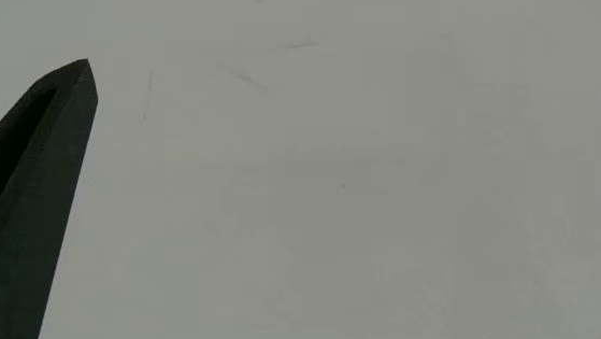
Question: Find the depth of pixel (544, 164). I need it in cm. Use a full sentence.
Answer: From the lens, pixel (544, 164) is about 26.9 cm away.

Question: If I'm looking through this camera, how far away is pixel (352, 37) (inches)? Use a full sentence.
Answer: From the lens, pixel (352, 37) is about 13.2 in away.

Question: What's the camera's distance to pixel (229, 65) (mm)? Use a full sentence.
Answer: In camera coordinates, pixel (229, 65) has a depth of 324 mm.

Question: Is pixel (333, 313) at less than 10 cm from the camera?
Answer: no

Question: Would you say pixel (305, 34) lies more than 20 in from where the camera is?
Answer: no

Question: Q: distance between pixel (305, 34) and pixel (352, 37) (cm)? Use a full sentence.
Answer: Pixel (352, 37) lies at a distance from pixel (305, 34) of about 2.3 cm.

